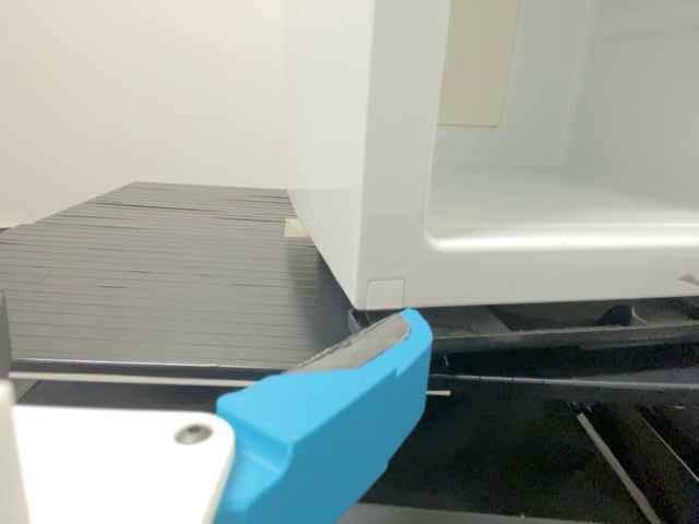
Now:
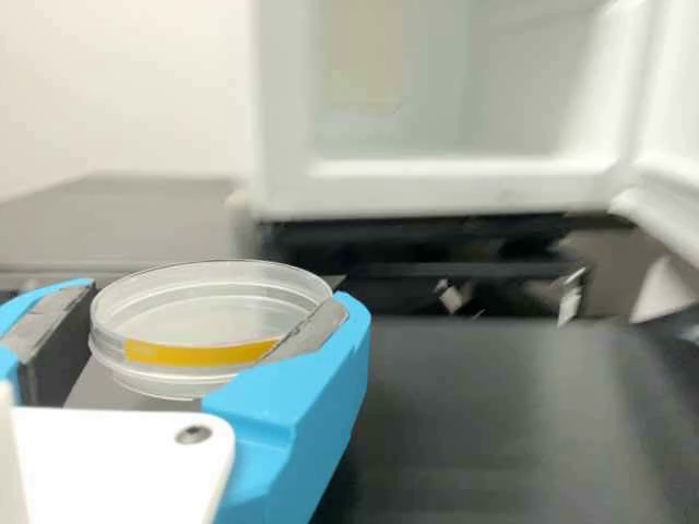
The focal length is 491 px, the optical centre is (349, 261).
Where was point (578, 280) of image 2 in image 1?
out of view
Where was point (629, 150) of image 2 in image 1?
out of view
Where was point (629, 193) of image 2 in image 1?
out of view
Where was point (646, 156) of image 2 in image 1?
out of view
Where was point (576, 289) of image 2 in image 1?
out of view
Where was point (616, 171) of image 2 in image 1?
out of view
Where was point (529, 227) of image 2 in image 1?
out of view
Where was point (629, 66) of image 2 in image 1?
out of view
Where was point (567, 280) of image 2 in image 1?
out of view
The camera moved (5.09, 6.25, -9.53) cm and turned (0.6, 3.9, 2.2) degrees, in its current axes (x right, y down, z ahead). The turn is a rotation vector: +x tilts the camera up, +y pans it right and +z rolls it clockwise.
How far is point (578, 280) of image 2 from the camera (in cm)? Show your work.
Match in image 1: out of view, so can't triangulate
Depth ≈ 40.6 cm
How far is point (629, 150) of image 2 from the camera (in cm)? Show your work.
Match in image 1: out of view, so can't triangulate
Depth ≈ 41.7 cm
